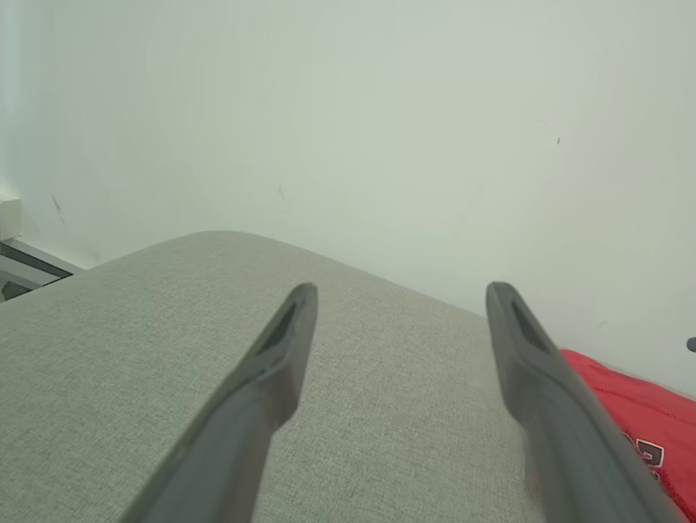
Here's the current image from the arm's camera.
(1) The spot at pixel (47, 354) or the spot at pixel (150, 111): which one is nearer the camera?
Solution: The spot at pixel (47, 354)
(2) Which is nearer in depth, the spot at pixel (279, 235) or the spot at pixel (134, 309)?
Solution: The spot at pixel (134, 309)
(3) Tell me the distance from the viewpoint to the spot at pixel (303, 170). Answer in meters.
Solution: 0.764m
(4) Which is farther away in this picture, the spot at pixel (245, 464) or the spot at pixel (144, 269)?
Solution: The spot at pixel (144, 269)
